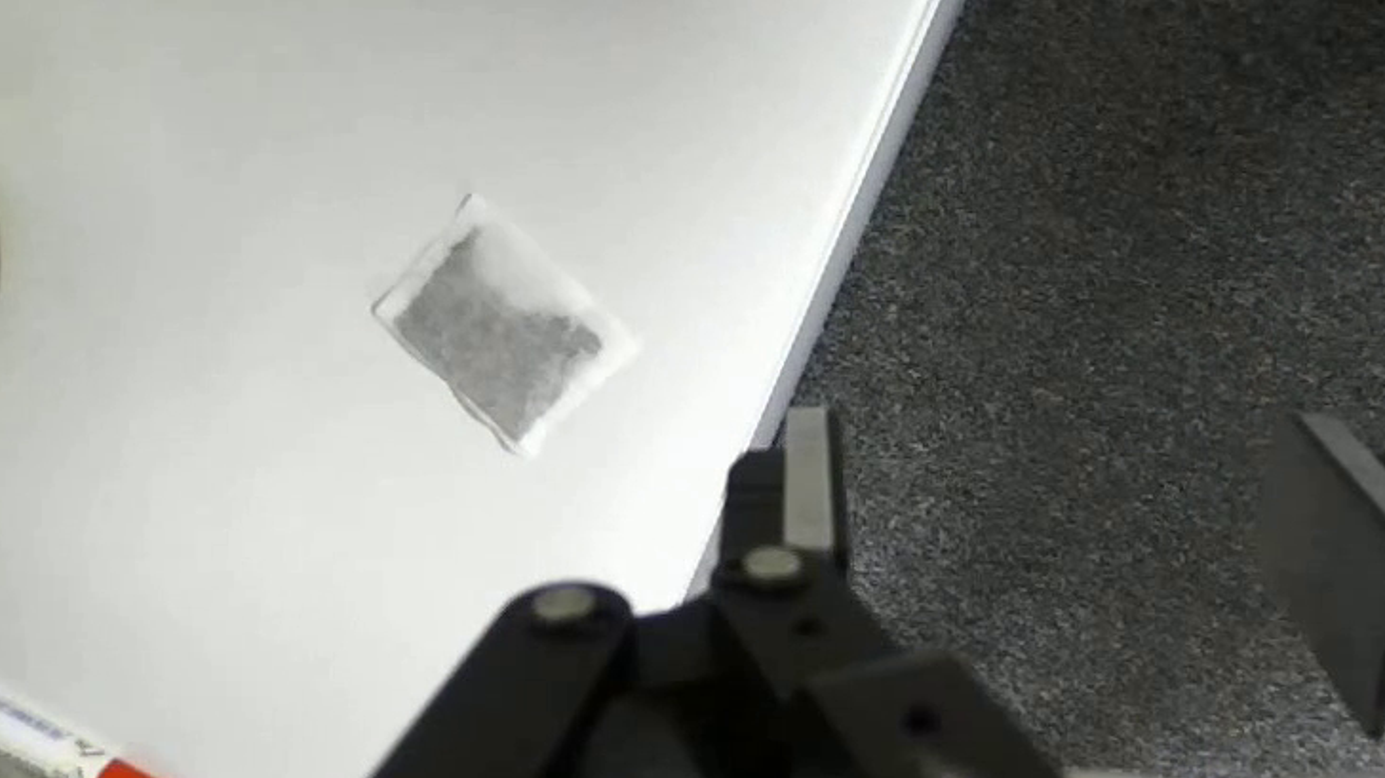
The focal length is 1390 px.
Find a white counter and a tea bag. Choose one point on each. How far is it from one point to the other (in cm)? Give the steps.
White counter: at (364, 6), depth ≈ 46.8 cm
Tea bag: at (503, 335), depth ≈ 49.5 cm
Gap in the image plane ≈ 11.8 cm
Depth gap = 49.5 - 46.8 = 2.7 cm
Straight-line distance = √(gap in the image plane² + depth gap²) = √(11.8² + 2.7²) = 12.1 cm
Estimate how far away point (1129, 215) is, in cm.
141.0
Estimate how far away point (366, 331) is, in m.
0.503
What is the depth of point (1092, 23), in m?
1.360
